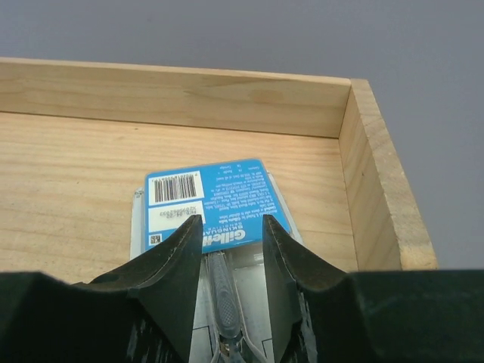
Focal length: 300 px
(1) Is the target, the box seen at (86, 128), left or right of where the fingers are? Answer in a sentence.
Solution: To bring the tool in line with the box seen at (86, 128), nudge it left.
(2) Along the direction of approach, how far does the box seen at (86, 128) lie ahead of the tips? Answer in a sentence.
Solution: Along where the gripper points, the separation between its tips and the box seen at (86, 128) is 0.14 metres.
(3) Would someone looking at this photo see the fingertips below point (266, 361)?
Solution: No.
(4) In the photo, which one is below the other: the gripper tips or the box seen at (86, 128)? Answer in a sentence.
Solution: In the photo, the gripper tips are below the box seen at (86, 128).
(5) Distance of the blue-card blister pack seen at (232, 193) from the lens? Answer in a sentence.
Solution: From where the picture was taken, the blue-card blister pack seen at (232, 193) is about 0.19 metres away.
